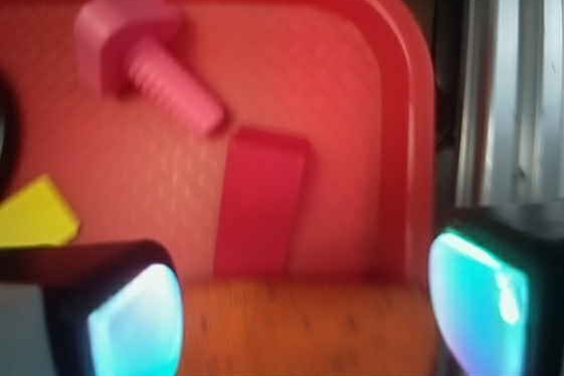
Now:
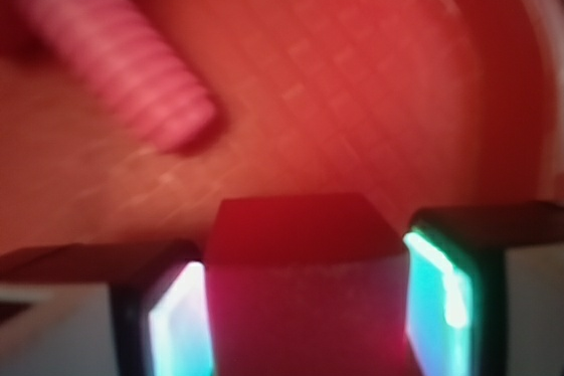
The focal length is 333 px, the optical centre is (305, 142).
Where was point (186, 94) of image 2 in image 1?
[208, 104]
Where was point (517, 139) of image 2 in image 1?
[397, 112]
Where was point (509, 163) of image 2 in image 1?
[394, 127]
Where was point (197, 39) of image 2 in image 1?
[212, 74]
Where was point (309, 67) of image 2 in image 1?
[274, 83]
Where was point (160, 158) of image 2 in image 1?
[199, 142]
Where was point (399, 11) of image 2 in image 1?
[326, 43]
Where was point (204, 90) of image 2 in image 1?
[217, 102]
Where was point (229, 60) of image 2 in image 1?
[230, 84]
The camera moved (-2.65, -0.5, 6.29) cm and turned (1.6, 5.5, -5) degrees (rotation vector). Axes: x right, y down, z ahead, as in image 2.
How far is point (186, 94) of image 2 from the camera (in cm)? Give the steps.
In image 1: (208, 104)
Lens distortion: small
Corrected for the turn = (208, 104) rotated by (-1.6, -5.5, 5) degrees = (176, 102)
Disparity in x = 176 - 186 = -10 px
Pixels from centre = 176 - 305 = -129 px
Depth = (focal length * move right - pixels from centre * move ahead) / disparity = (333 * (-2.65) - (-129) * 6.29) / (-10) = (-882.45 - (-811.41)) / (-10) = -71.04 / (-10) = 7.1 cm
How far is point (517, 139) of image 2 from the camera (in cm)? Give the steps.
In image 1: (397, 112)
Lens distortion: too large to triangulate
Depth by eye: about 8.0 cm
